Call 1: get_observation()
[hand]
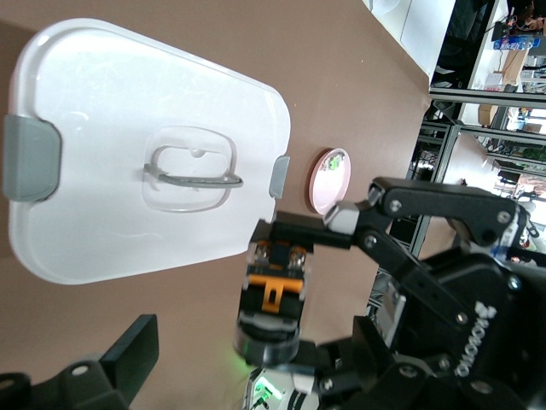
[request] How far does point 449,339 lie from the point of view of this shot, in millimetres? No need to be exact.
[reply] 156 millimeters.
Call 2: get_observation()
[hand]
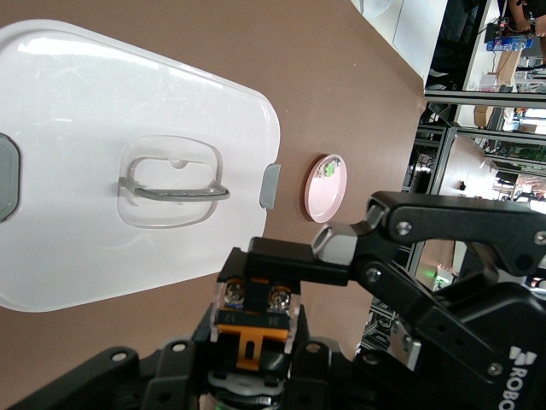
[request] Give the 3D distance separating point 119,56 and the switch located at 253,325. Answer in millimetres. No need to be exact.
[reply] 260 millimeters.
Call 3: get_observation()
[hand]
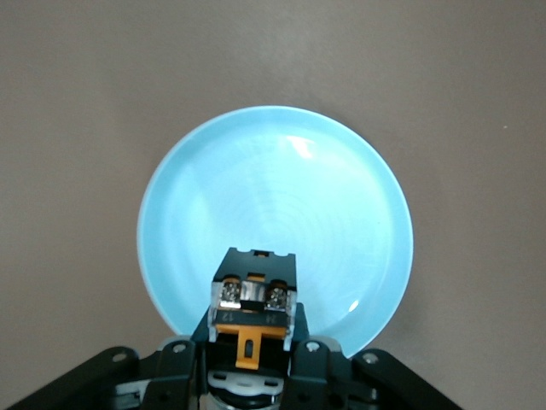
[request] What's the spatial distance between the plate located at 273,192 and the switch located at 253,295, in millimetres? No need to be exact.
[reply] 124 millimeters.
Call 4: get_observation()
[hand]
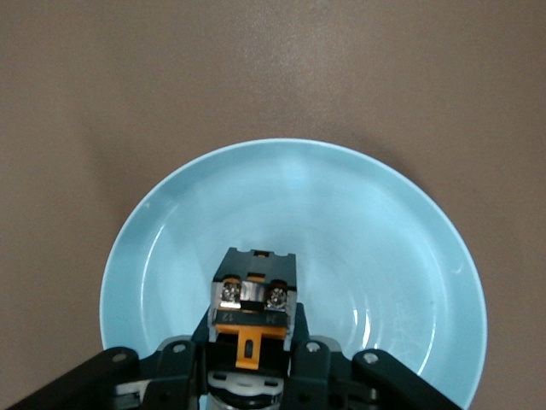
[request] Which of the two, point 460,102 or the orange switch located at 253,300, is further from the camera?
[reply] Point 460,102.
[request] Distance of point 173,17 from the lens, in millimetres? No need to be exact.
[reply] 163 millimeters.
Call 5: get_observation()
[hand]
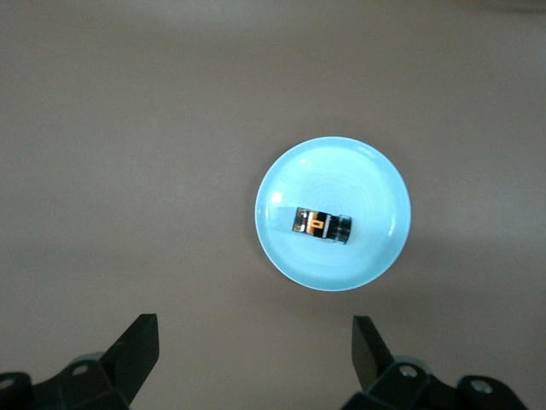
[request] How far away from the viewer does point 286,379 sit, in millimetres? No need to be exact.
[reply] 417 millimeters.
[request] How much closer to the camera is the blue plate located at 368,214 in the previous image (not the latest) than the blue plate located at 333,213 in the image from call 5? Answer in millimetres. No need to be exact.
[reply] 252 millimeters.
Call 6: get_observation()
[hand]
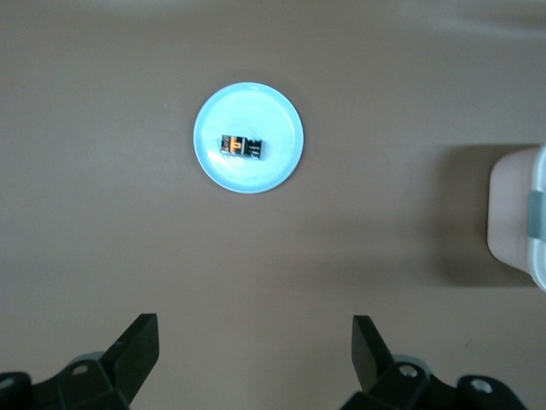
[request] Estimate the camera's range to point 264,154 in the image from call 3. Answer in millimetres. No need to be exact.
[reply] 231 millimeters.
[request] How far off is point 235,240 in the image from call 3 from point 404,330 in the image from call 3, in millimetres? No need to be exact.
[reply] 140 millimeters.
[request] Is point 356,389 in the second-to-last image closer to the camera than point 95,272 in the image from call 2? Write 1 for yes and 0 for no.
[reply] 0
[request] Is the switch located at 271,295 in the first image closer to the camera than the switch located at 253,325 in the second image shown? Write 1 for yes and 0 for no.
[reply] 0
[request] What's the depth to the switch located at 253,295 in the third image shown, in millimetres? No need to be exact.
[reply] 117 millimeters.
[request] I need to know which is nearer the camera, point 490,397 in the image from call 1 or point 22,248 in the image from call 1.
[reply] Point 490,397 in the image from call 1.
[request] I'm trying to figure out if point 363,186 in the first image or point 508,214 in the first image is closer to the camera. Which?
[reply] Point 508,214 in the first image.
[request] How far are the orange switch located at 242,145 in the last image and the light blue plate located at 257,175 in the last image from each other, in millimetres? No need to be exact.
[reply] 64 millimeters.
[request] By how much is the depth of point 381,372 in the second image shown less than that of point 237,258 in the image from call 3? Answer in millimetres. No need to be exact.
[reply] 37 millimeters.
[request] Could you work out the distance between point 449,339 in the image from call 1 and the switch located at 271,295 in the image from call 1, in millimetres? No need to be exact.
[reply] 87 millimeters.
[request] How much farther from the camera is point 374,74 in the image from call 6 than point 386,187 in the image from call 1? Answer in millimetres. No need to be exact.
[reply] 416 millimeters.
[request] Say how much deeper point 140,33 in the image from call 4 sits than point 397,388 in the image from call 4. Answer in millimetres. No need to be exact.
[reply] 71 millimeters.
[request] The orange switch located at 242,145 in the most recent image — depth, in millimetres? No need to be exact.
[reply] 543 millimeters.
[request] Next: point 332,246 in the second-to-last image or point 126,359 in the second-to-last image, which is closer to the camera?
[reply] Point 126,359 in the second-to-last image.
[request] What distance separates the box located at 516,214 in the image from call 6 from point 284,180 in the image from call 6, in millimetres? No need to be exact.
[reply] 366 millimeters.
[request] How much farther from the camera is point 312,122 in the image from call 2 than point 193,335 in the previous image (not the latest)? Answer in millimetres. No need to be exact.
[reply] 362 millimeters.
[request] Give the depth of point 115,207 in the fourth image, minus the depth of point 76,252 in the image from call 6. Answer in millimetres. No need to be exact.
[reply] -409 millimeters.
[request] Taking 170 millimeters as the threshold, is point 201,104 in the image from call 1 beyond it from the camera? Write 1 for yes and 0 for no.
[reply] 1
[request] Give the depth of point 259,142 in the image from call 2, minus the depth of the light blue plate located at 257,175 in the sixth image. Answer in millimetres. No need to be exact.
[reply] -149 millimeters.
